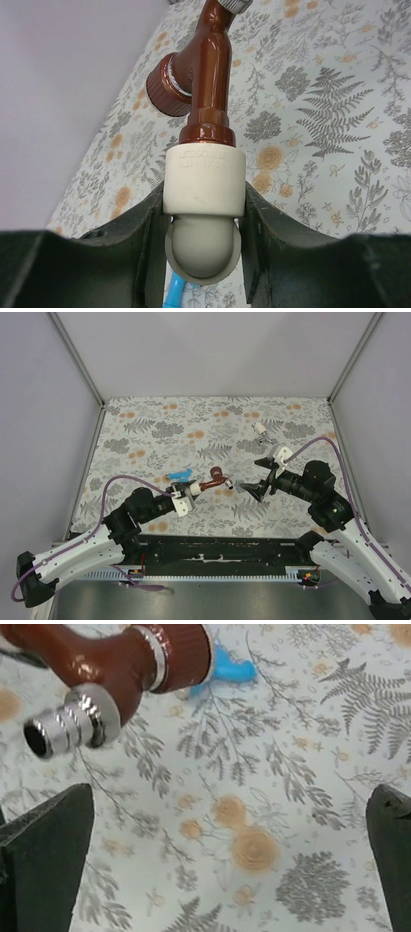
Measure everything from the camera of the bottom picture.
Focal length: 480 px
<question>How far is the faucet located at (109, 665) laterally from where the fingertips are in centimetres? Roughly is fine. Positive means left.</question>
<answer>5</answer>
